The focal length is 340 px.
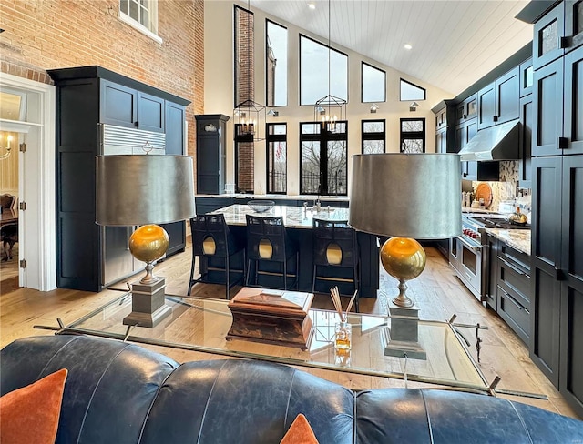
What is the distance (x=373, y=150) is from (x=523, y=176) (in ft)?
13.7

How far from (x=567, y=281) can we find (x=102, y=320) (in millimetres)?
2677

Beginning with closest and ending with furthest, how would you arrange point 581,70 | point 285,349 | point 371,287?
point 285,349 → point 581,70 → point 371,287

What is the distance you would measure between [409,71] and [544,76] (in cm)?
517

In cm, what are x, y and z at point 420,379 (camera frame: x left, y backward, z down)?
(-48, -126, 58)

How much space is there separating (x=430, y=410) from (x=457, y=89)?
699cm

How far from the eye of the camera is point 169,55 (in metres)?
6.59

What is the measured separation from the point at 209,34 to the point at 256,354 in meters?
8.45

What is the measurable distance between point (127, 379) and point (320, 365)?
2.39 feet

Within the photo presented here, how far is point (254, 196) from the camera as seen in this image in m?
7.59

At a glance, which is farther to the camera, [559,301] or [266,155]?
[266,155]

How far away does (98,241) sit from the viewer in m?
4.18

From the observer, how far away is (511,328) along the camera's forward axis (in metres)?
3.14

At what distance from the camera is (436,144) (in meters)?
7.21

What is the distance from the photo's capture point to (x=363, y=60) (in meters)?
7.48

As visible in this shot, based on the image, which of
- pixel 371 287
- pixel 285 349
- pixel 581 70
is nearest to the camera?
pixel 285 349

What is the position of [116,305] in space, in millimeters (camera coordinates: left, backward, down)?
(1022, -1984, 486)

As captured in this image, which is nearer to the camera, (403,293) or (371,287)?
(403,293)

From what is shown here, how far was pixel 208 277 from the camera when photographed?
4426mm

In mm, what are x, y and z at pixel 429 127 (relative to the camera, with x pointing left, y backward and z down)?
(-2964, -7312, -2025)

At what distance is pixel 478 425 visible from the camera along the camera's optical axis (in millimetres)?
823

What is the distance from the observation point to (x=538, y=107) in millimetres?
2410

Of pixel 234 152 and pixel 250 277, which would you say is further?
pixel 234 152
